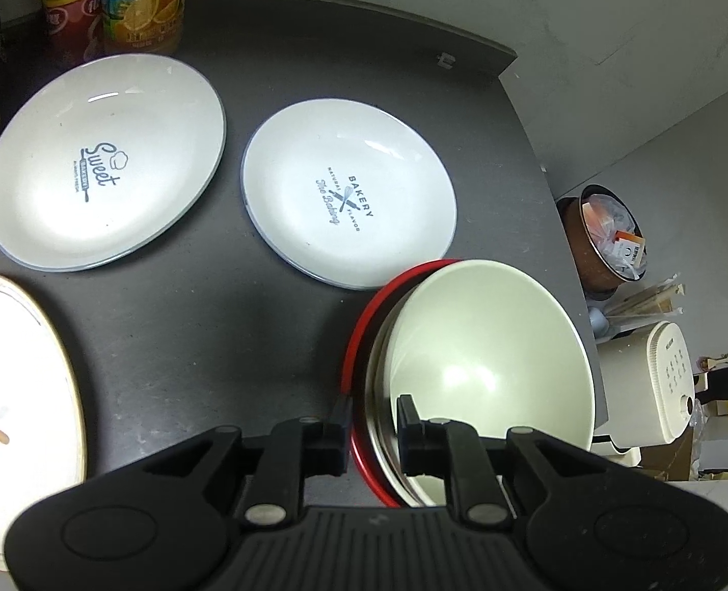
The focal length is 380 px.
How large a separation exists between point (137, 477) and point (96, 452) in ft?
0.605

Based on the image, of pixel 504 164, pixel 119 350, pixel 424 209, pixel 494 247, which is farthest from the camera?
pixel 504 164

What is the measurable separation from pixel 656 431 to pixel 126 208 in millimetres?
704

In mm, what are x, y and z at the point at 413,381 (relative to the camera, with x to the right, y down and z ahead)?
(31, 53, 231)

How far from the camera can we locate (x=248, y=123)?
29.2 centimetres

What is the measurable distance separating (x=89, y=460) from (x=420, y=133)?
0.401 m

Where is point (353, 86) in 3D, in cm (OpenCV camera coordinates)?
(-1.2, -21.6, 34.9)

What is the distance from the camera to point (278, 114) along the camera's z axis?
26.5cm

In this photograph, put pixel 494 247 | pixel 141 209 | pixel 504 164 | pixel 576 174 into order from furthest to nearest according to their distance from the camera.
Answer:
pixel 576 174 → pixel 504 164 → pixel 494 247 → pixel 141 209

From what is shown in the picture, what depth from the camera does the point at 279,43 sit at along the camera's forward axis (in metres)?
0.334

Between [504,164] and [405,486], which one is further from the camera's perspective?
[504,164]

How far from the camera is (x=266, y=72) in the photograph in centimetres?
31.6

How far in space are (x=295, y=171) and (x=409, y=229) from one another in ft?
0.337

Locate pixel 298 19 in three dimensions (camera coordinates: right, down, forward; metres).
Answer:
(-0.075, -0.304, 0.331)

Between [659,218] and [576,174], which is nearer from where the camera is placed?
[659,218]

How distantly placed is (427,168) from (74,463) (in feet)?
1.112

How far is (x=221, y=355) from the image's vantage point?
234mm

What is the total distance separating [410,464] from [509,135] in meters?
0.441

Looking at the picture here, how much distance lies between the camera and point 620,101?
54.0 cm

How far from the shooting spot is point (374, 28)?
0.363 meters

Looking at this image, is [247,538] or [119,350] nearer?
[247,538]

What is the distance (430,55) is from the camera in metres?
0.411

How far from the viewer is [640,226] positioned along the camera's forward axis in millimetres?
749
